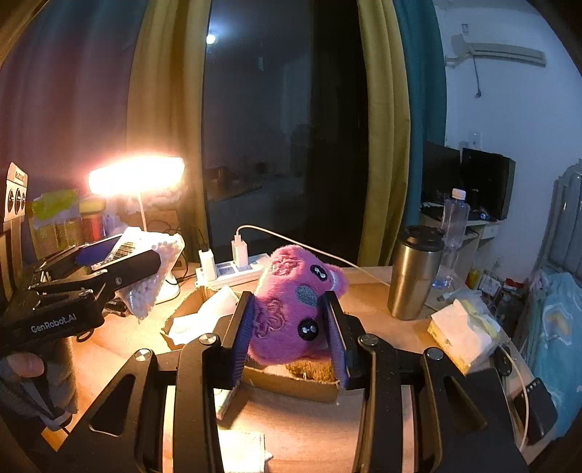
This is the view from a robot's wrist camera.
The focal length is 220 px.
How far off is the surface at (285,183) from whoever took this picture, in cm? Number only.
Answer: 87.8
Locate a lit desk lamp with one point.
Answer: (136,178)
